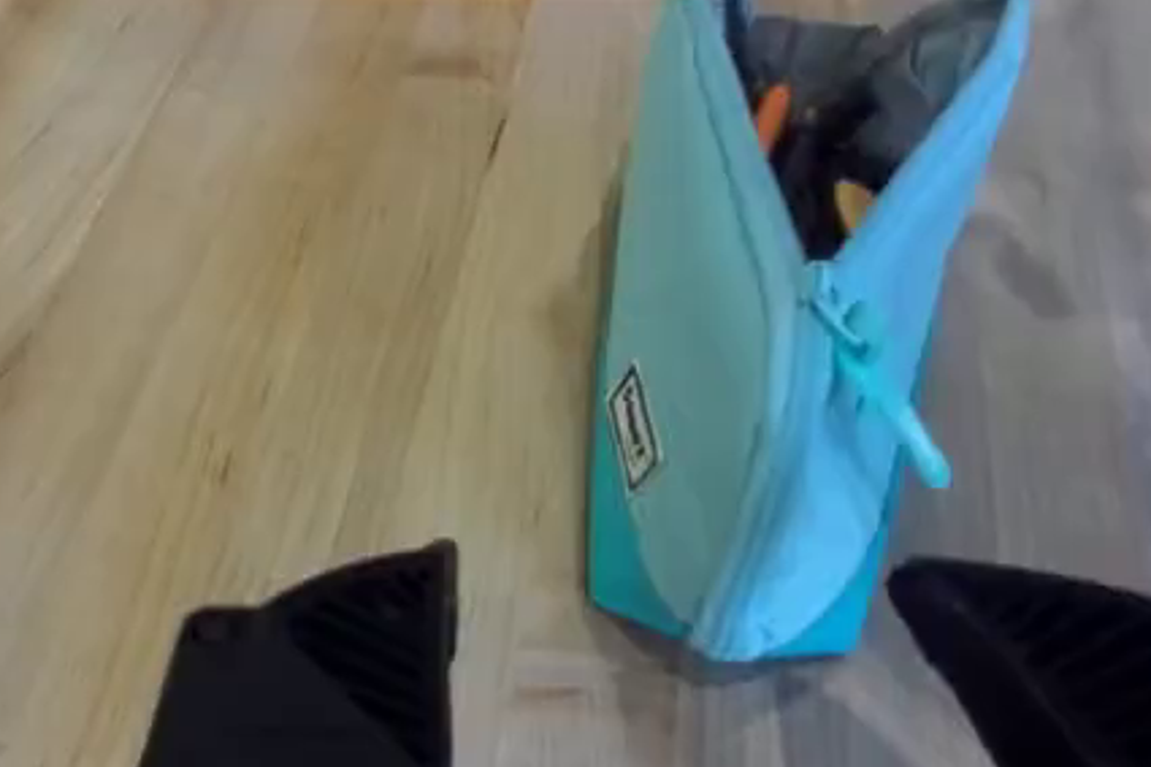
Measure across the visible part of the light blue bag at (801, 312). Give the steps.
Physical size ≈ 9.0 cm
Edges: (616, 279), (930, 335)
Apparent size = sqrt((930 - 616)^2 + (335 - 279)^2) = 319 px
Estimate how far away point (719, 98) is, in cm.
25.9
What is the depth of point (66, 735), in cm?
26.6
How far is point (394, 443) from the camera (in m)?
0.316
